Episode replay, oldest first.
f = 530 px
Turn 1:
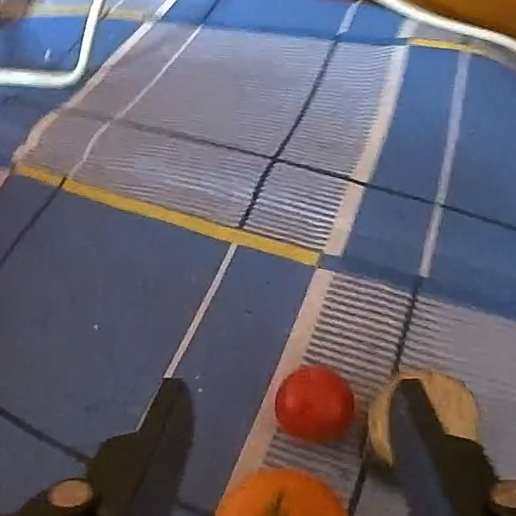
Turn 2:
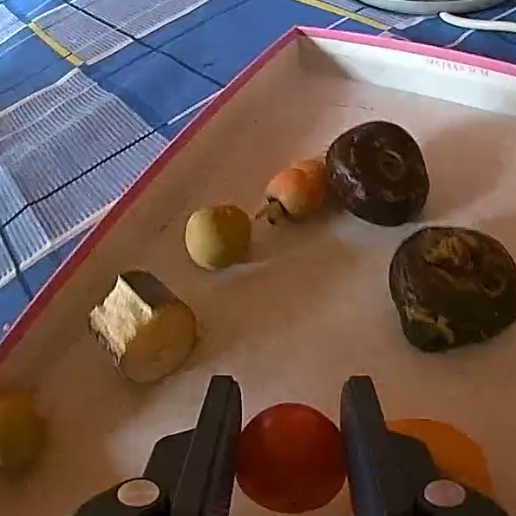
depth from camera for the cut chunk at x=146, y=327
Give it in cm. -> 16.6 cm.
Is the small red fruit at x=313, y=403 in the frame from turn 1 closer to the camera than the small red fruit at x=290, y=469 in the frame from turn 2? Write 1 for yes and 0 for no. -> 0
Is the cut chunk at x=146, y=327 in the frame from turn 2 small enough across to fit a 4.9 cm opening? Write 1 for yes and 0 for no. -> 1
